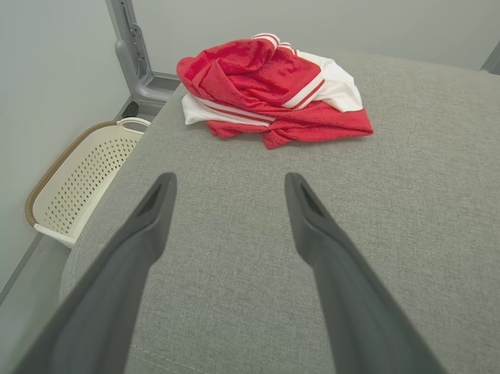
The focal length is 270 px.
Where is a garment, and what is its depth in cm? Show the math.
Position in the image: (274, 91)
Opposite edges: (182, 103), (353, 79)
Size in the image = sqrt((353 - 182)^2 + (103 - 79)^2) = 173 px
Actual size ≈ 20.7 cm
Distance = focal length * actual size / size in the image = 270 * 20.7 / 173 = 32.3 cm
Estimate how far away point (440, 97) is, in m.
0.347
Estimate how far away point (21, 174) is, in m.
0.491
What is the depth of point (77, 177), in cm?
61.6
